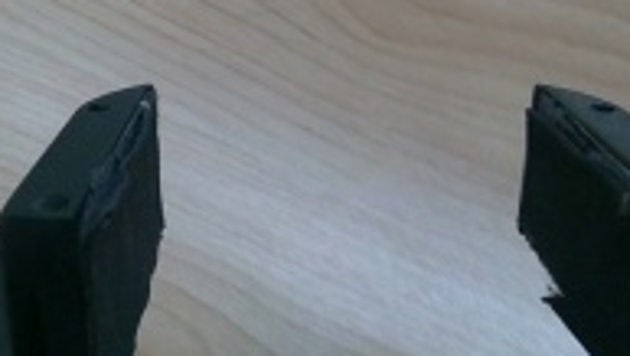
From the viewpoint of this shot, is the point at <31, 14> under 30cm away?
yes

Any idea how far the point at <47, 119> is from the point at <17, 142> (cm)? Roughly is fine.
1cm

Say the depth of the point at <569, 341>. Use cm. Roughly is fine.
16cm

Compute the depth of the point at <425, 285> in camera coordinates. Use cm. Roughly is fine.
16cm

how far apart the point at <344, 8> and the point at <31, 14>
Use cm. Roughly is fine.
9cm

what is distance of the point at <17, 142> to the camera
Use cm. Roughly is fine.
17cm

